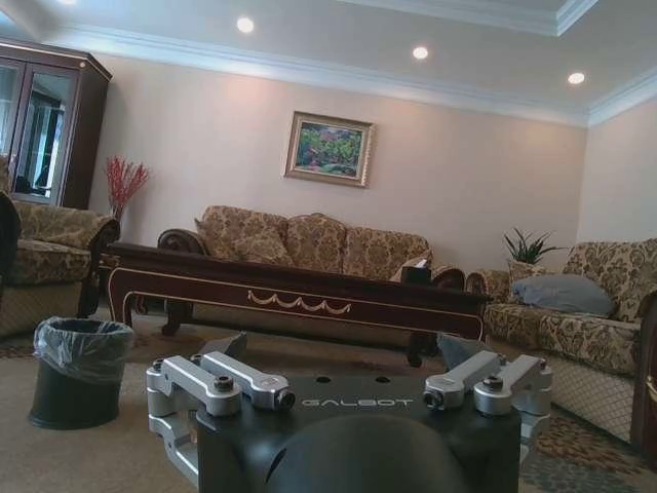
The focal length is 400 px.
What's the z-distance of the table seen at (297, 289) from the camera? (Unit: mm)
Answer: ~1781 mm.
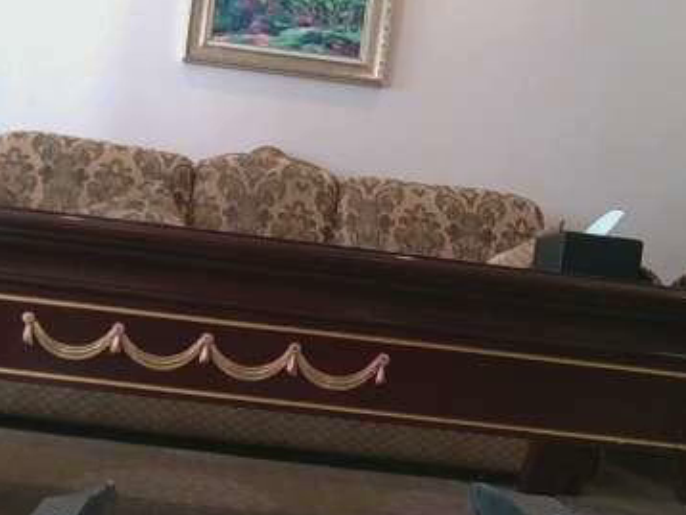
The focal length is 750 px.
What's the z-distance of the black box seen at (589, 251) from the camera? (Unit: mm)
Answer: ~1170 mm.
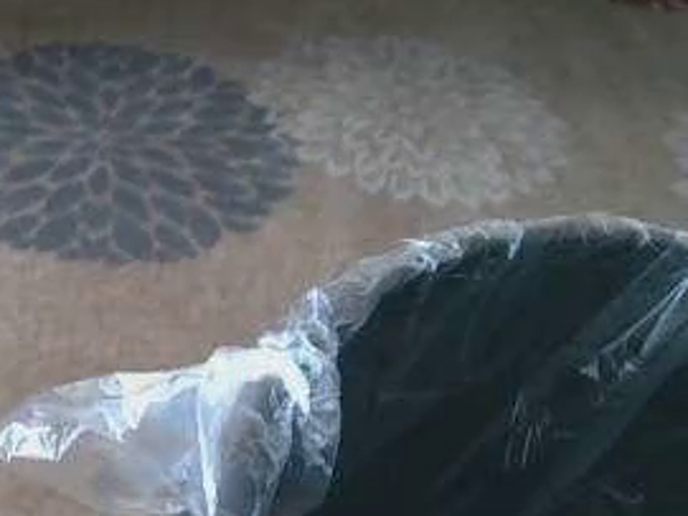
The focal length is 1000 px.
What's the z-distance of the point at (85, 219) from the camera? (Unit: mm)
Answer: ~866 mm.
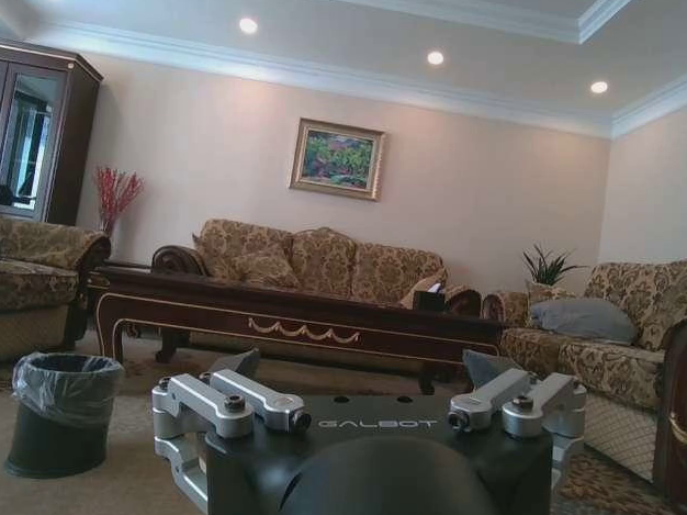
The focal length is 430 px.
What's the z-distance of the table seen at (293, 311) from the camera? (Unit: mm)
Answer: ~1767 mm.
